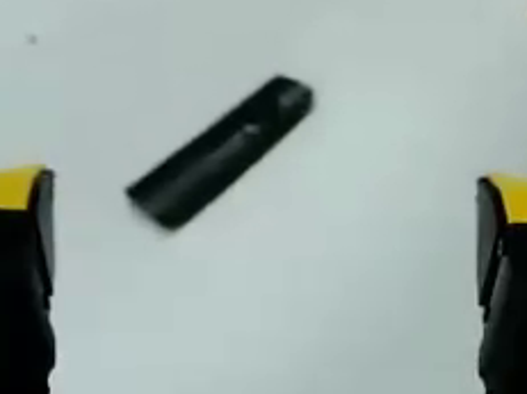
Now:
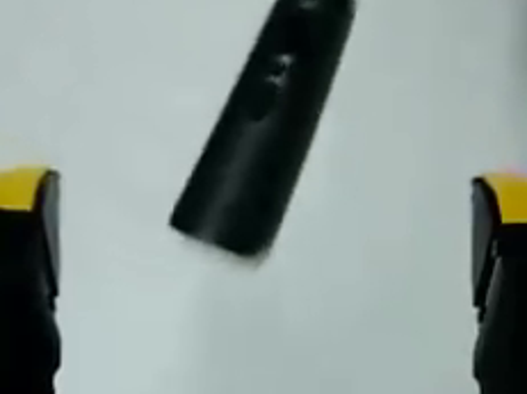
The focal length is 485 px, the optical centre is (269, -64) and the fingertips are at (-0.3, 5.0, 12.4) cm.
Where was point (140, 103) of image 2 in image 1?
[142, 126]
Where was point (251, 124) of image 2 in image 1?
[208, 155]
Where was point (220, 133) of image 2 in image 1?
[179, 157]
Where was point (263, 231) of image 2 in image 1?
[186, 216]
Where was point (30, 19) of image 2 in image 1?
[88, 56]
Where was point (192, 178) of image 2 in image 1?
[151, 174]
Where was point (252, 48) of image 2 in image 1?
[228, 113]
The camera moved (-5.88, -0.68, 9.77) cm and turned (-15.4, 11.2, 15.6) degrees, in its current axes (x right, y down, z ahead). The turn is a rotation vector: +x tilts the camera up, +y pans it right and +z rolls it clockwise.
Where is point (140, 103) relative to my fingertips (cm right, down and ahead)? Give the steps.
In image 1: (142, 126)
Lens distortion: too large to triangulate
Depth ≈ 22.4 cm
Right of the camera ≈ -6.4 cm
Down from the camera ≈ 8.3 cm
Offset = (right, down, depth) - fingertips = (-6.4, 8.3, 22.4) - (-0.3, 5.0, 12.4) = (-6.1, 3.3, 10.0) cm
Between the fingers? no
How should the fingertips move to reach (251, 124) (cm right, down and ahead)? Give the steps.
In image 1: (208, 155)
Lens distortion: significant, but it mostly cancels in the depth
With the camera's turn undone = (208, 155) rotated by (15.4, -11.2, -15.6) degrees = (160, 38)
Parallax in x = 160 - 251 = -91 px
Pixels from centre = 160 - 269 = -109 px
Depth = (focal length · move right - pixels from centre · move ahead) / parallax = (485 · (-5.88) - (-109) · 9.77) / (-91) = (-2851.8 - (-1064.93)) / (-91) = -1786.87 / (-91) = 19.6 cm
Right of the camera ≈ -0.8 cm
Down from the camera ≈ 8.1 cm
Offset = (right, down, depth) - fingertips = (-0.8, 8.1, 19.6) - (-0.3, 5.0, 12.4) = (-0.5, 3.1, 7.2) cm
Between the fingers? no
